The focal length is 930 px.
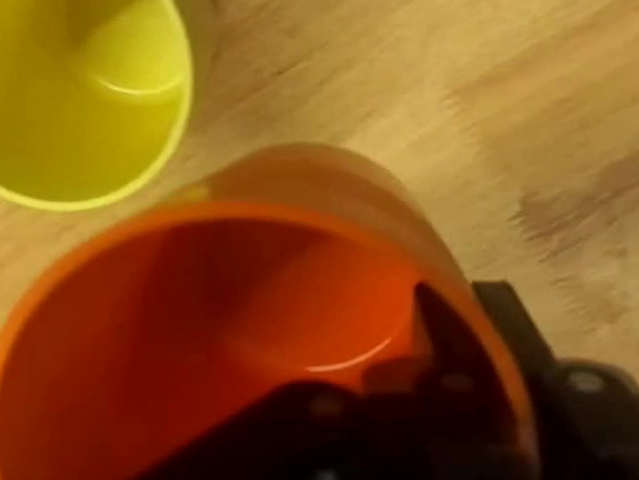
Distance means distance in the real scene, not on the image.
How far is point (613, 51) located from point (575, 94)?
0.02 metres

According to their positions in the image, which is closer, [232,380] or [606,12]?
[232,380]

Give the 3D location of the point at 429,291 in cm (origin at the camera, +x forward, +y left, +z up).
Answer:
(16.1, -1.9, -0.9)

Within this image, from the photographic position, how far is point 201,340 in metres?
0.21

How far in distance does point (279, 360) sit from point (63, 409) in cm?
6.2

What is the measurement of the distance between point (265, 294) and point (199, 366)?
0.02m

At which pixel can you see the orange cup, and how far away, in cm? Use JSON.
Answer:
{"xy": [201, 322], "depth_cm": 20.7}

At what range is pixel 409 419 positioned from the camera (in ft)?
0.40

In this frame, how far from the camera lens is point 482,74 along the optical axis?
30.9 centimetres

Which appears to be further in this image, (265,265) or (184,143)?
(184,143)

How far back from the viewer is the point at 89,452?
16.5 cm

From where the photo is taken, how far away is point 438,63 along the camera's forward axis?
309 mm

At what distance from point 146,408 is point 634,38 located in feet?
0.66

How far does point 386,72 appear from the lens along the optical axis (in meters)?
0.31

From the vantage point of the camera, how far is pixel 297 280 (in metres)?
0.21

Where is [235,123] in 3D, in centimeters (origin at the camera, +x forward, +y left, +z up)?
(32.5, 2.9, 4.1)

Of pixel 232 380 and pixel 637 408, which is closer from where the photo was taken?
pixel 637 408

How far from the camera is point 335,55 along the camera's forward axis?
312 mm
